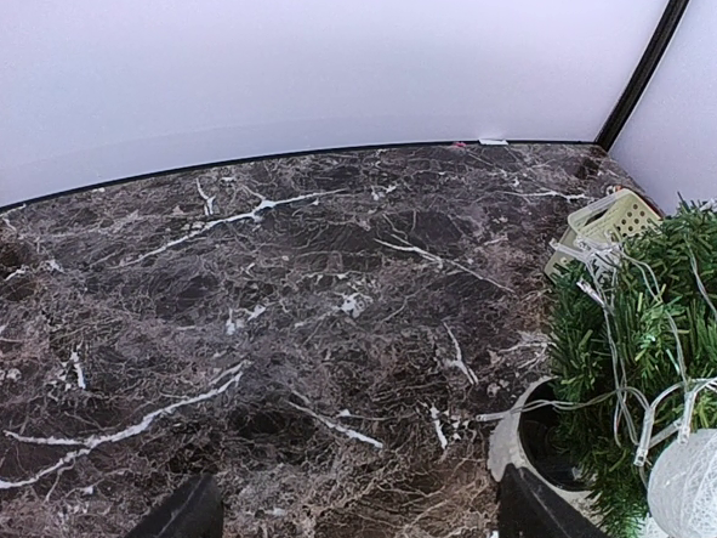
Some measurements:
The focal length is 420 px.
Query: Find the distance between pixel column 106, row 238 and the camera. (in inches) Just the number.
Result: 15.6
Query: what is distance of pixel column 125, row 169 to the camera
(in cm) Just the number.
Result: 47.6
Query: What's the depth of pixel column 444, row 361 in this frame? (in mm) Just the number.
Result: 381
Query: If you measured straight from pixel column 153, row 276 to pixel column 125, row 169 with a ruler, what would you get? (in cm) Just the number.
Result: 19.6
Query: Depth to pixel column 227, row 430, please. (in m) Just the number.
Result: 0.302
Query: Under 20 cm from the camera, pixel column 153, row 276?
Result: No
